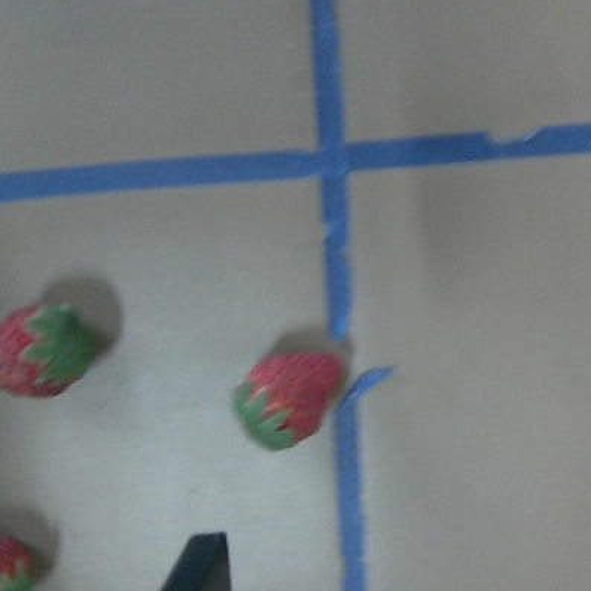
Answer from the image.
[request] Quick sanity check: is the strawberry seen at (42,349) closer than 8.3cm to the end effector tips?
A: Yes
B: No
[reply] B: No
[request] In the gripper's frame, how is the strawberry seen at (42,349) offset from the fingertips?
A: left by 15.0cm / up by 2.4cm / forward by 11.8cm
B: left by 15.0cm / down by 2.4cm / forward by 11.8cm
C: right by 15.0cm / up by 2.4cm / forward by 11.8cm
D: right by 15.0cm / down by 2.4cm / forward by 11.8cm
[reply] A: left by 15.0cm / up by 2.4cm / forward by 11.8cm
